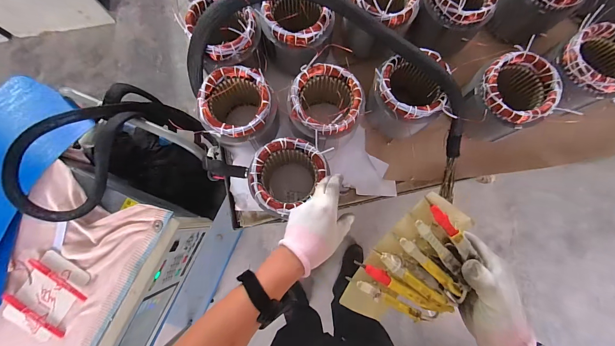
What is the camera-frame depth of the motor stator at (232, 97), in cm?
60.4
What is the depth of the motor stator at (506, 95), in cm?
61.6
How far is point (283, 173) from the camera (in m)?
0.534
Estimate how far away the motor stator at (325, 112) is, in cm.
61.1
